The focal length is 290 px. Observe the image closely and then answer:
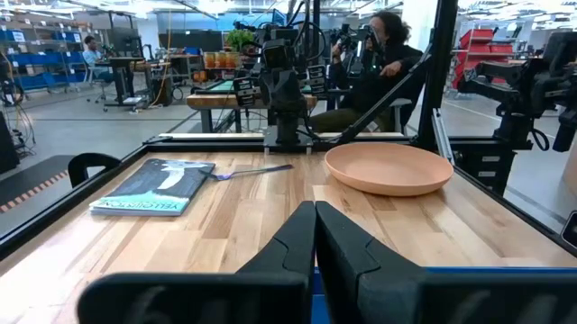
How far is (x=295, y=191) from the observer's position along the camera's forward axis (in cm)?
55.4

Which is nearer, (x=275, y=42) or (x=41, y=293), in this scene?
(x=41, y=293)

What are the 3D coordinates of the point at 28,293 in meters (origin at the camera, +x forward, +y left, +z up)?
(0.318, 0.288, -0.142)

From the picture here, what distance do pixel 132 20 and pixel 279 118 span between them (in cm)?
554.8

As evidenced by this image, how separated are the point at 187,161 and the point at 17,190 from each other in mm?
2846

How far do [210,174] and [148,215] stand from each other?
0.173m

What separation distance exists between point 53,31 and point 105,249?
6.352 metres

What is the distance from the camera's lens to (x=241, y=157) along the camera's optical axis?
0.727 meters

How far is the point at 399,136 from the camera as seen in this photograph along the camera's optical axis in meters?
0.827

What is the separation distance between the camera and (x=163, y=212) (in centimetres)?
46.9

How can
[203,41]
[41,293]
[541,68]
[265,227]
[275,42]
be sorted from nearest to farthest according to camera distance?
[41,293] < [265,227] < [275,42] < [541,68] < [203,41]

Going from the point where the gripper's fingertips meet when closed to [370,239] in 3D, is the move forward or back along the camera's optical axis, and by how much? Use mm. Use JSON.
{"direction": "back", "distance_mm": 36}

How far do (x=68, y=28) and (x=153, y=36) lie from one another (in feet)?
4.746

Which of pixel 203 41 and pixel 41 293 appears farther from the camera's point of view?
pixel 203 41

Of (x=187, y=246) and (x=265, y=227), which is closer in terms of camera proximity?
(x=187, y=246)

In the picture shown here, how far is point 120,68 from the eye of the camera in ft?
17.198

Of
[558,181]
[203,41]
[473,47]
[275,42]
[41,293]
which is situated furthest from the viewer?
[473,47]

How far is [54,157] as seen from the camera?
325.8cm

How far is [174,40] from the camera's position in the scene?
4.971 metres

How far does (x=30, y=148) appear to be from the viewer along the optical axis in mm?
3458

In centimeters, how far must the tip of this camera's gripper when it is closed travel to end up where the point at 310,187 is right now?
46.2

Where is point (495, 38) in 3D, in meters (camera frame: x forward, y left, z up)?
(5.305, -3.766, 2.326)

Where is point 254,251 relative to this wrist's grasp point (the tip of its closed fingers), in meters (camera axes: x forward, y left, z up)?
(0.277, 0.057, -0.096)

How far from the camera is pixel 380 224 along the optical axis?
446mm

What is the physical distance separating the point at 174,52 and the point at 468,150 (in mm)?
5317

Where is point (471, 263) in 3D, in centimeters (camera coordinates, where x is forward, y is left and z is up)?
(36.3, -22.8, -12.4)

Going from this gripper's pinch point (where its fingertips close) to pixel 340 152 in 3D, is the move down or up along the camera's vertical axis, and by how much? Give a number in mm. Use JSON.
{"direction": "up", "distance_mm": 48}
